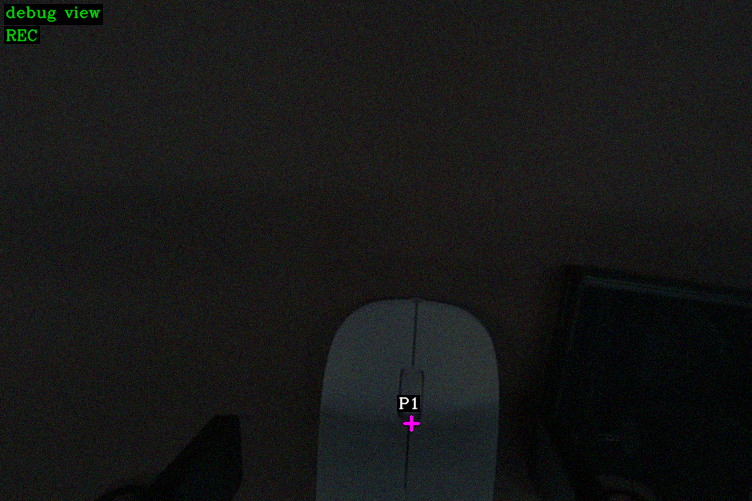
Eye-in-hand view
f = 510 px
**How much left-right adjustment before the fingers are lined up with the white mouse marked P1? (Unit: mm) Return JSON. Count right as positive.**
{"right_mm": 7}

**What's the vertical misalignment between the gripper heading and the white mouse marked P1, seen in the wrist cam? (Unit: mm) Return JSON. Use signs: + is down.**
{"down_mm": -14}

